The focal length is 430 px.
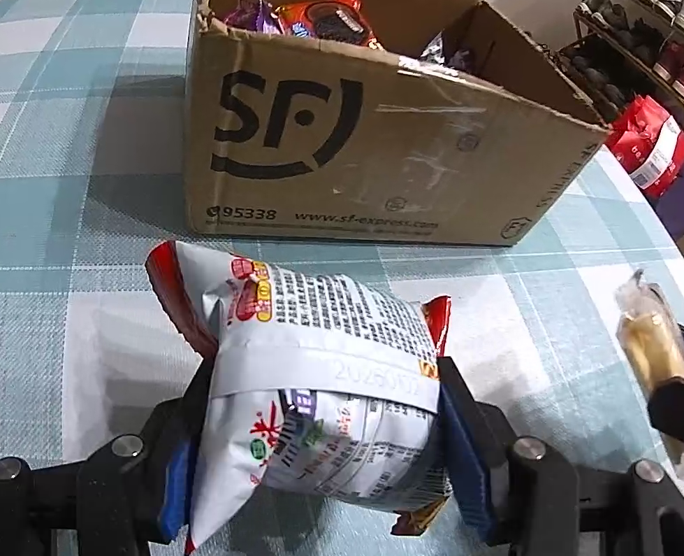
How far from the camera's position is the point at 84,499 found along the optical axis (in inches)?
2.23

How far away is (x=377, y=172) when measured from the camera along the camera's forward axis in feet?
0.694

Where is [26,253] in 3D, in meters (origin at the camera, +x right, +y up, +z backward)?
(-0.161, 0.011, -0.178)

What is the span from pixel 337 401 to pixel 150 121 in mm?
249

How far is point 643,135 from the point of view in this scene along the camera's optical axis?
3.268ft

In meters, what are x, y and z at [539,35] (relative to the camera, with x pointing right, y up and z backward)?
(1.279, 1.530, -2.249)

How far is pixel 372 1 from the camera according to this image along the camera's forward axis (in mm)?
281

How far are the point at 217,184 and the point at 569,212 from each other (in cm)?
30.6

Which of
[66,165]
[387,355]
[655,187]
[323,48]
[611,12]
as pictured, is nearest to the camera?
[387,355]

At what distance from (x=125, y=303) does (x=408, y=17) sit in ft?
0.959

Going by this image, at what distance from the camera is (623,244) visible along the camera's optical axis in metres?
0.355

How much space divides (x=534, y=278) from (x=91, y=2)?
510 millimetres

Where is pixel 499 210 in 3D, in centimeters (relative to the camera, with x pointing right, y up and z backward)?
(9.8, 4.1, -25.6)

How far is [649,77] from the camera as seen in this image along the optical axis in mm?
1440

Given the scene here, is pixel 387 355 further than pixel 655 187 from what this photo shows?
No

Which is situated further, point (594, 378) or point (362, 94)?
point (594, 378)

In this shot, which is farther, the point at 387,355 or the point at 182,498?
the point at 387,355

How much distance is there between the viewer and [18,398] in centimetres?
14.1

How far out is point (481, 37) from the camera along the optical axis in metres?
0.308

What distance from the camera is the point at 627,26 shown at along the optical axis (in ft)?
4.917

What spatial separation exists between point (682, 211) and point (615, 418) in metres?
1.640

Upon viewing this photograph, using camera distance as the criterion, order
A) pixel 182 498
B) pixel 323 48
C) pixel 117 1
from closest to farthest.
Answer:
pixel 182 498 → pixel 323 48 → pixel 117 1

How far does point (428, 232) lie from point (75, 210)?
20.7 cm
